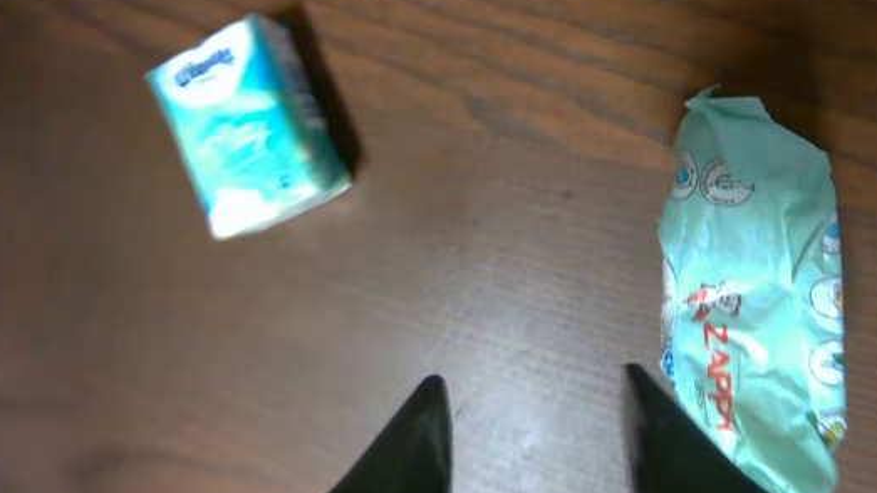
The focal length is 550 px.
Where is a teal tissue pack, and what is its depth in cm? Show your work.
Location: (264, 165)
Edges: (209, 37), (286, 218)
Apparent span = √((286 - 209)² + (218 - 37)²) = 197 px
Actual span ≈ 7.5 cm
Distance = focal length × actual span / apparent span = 550 × 7.5 / 197 = 20.9 cm
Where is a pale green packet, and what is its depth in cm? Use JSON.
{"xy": [748, 228], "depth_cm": 13.0}
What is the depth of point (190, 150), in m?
0.21
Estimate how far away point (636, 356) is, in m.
0.21
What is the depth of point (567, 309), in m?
0.21
